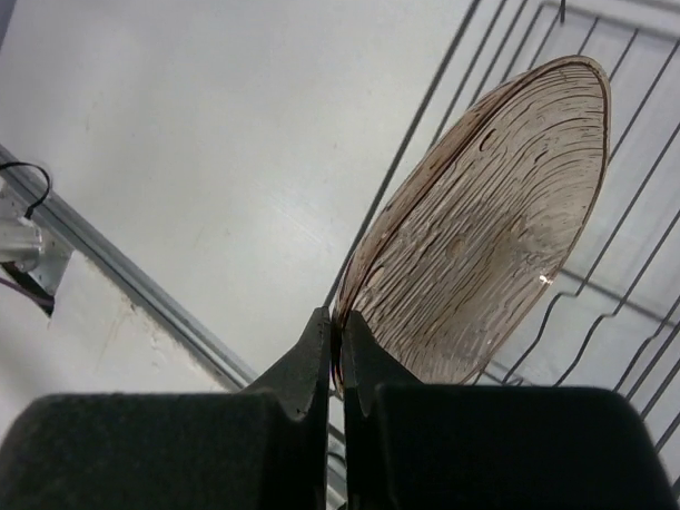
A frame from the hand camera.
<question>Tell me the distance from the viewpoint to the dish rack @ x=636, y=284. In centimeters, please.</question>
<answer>34.5 cm</answer>
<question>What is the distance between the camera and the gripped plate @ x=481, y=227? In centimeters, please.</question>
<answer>17.6 cm</answer>
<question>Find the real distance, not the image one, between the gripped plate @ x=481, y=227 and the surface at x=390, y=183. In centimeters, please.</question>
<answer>26.5 cm</answer>
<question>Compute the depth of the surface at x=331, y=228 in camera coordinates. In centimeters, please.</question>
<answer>46.3 cm</answer>
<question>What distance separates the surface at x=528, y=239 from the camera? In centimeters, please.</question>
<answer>20.8 cm</answer>
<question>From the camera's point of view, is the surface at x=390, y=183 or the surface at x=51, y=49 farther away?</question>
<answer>the surface at x=51, y=49</answer>
